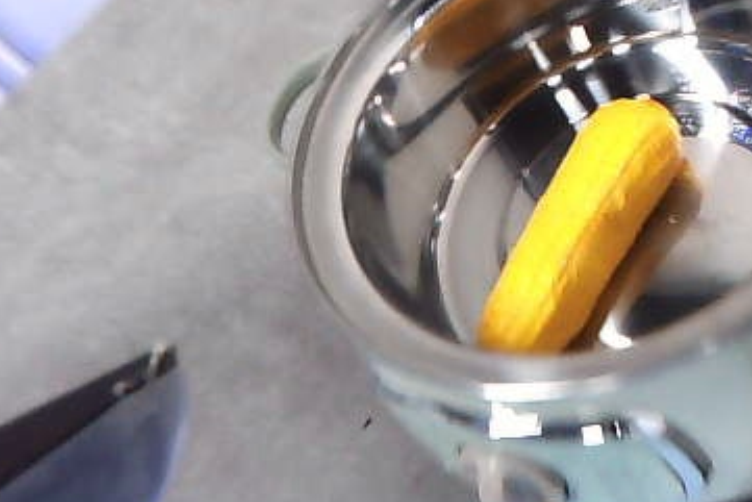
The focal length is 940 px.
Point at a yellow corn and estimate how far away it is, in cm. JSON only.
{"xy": [582, 226], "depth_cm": 36.7}
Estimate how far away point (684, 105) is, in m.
0.436
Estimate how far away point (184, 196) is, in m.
0.600
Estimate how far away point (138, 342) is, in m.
0.543
